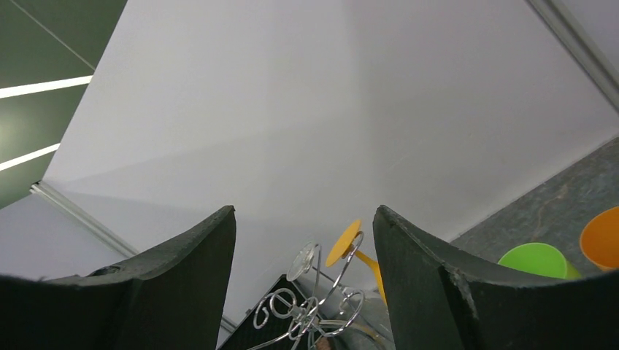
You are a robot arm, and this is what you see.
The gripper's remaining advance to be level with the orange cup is 0.090 metres.
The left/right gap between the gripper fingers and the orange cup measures 0.328 metres to the right.
